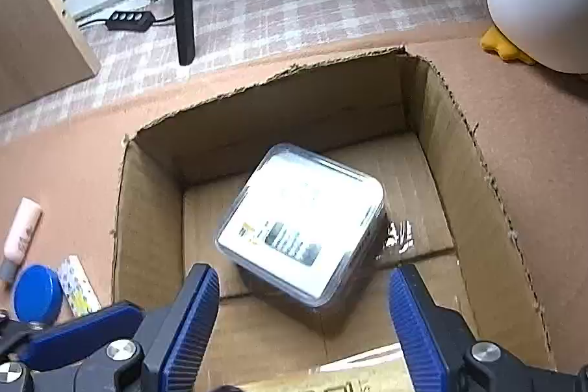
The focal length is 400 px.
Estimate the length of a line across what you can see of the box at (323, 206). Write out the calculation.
Real size: about 15.2 cm
Edge pixels: (313, 64), (335, 359)
Apparent size = sqrt((335 - 313)^2 + (359 - 64)^2) = 296 px
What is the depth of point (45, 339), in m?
0.13
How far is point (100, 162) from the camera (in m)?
0.30
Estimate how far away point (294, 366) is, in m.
0.19
